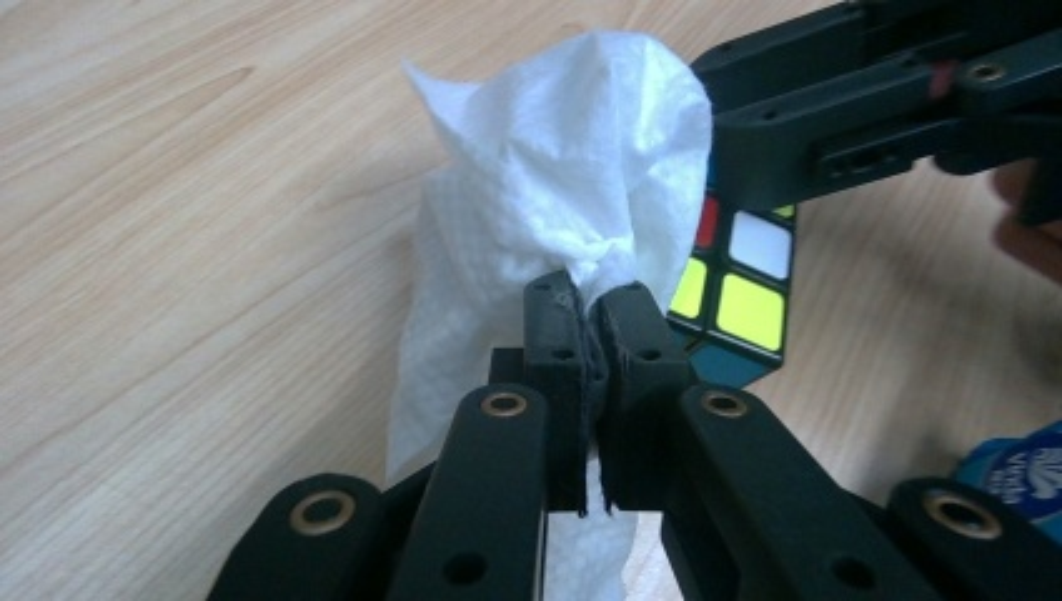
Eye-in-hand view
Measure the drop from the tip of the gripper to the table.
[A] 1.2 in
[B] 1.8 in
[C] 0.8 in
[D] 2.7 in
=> [B]
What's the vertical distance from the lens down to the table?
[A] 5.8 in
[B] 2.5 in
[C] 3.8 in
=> [A]
